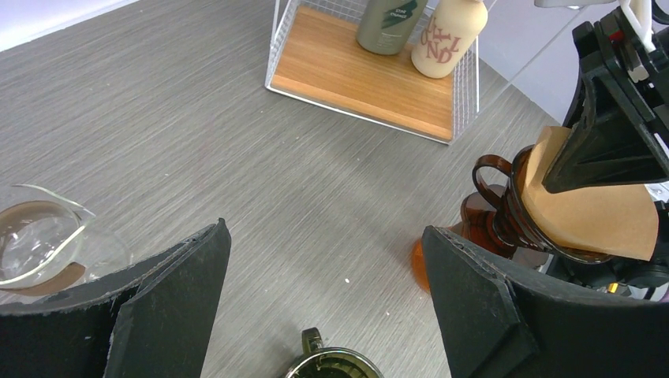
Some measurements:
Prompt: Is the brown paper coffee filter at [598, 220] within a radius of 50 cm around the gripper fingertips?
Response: yes

